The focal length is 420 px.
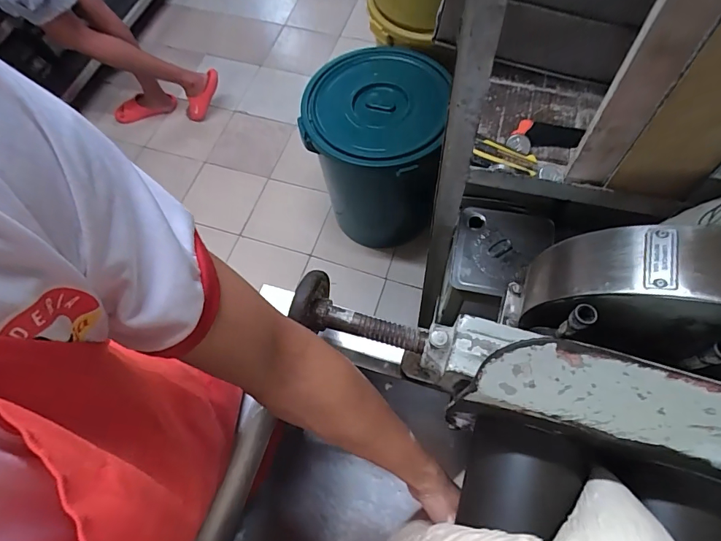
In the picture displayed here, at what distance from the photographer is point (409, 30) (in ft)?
4.236

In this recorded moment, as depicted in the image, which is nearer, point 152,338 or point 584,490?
point 152,338

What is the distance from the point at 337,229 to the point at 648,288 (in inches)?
51.91

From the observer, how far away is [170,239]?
0.781 ft

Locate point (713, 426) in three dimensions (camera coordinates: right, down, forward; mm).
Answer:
(261, 115, 311)

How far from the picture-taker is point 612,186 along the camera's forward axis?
532mm

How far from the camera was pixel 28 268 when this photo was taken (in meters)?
0.174

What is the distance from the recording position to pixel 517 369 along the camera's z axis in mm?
337

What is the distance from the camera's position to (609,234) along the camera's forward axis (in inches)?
16.31

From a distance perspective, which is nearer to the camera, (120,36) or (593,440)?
(593,440)

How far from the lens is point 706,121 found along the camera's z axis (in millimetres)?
427

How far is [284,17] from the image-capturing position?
244.0cm

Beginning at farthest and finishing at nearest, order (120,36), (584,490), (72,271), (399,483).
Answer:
(120,36) → (399,483) → (584,490) → (72,271)

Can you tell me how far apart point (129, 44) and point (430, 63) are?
1.216 meters

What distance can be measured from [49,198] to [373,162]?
971 millimetres

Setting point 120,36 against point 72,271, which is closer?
point 72,271

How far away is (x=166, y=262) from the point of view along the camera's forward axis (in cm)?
23.6

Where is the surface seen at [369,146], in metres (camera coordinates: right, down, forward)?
(0.026, -0.345, 1.164)

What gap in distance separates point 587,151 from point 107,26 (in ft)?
6.009

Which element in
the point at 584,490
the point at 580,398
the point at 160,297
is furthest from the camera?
the point at 584,490

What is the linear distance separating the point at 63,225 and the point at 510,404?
33.2 centimetres

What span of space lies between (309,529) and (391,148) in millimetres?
906

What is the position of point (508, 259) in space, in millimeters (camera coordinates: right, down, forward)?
(361, -27, 1026)
